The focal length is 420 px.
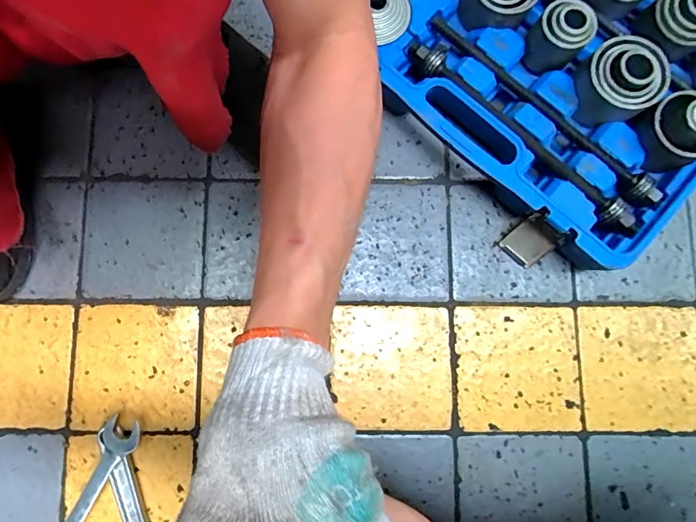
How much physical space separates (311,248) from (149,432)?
1.238 feet

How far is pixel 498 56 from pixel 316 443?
53.7 centimetres

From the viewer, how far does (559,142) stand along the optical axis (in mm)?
568

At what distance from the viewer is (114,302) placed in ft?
1.654

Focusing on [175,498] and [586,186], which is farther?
[586,186]

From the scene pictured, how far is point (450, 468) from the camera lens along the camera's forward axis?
51.6 cm

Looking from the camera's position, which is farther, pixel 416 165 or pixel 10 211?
pixel 416 165

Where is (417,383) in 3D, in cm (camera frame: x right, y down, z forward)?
(8.2, 15.0, 52.7)

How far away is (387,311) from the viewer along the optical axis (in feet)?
1.765

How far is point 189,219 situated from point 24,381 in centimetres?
28.2

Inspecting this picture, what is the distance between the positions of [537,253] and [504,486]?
28.1 cm

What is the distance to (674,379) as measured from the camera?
0.557 metres

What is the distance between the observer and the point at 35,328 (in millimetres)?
490

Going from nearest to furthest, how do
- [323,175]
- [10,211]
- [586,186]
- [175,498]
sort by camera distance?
[323,175]
[10,211]
[175,498]
[586,186]

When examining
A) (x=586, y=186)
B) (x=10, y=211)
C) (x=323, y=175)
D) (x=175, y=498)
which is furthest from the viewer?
(x=586, y=186)

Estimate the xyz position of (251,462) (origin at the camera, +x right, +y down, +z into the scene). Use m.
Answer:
(-0.047, 0.096, 0.198)

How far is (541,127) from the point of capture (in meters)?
0.561

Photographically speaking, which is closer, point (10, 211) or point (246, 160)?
point (10, 211)

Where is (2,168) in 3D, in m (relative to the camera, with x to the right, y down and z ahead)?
(-0.343, -0.092, 0.387)

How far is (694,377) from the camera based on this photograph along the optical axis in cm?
55.8

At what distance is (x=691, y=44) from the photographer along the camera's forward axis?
1.857 ft

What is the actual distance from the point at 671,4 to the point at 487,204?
1.143 feet

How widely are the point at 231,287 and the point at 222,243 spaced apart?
5.7cm
